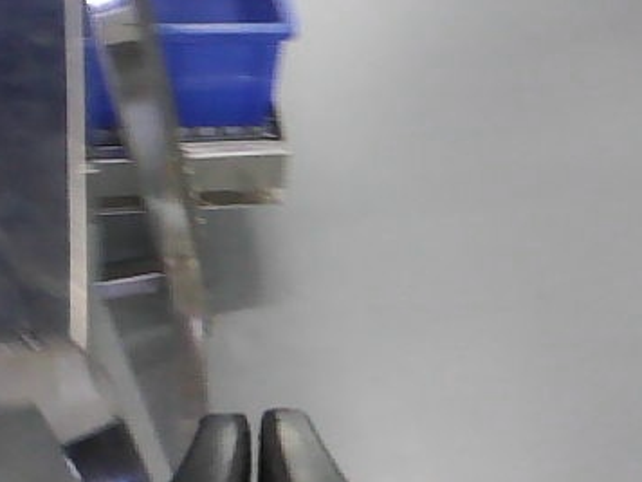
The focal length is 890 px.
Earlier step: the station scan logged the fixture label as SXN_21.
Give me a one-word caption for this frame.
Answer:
Workspace
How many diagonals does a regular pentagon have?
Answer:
Five diagonals
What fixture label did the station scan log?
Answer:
The logged fixture label was SXN_21.
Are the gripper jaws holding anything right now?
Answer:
No, nothing is visible between the jaws.
Which is farther out, pixel (24, 47) or the floor at pixel (543, 212)?
Answer:
The floor at pixel (543, 212).
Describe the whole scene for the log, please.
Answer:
A blurry wrist-camera view shows a wide, plain grey surface filling most of the right side. On the left there are metal frame parts, a dark panel and a blue plastic container near the top. Two gripper tips show at the bottom edge.
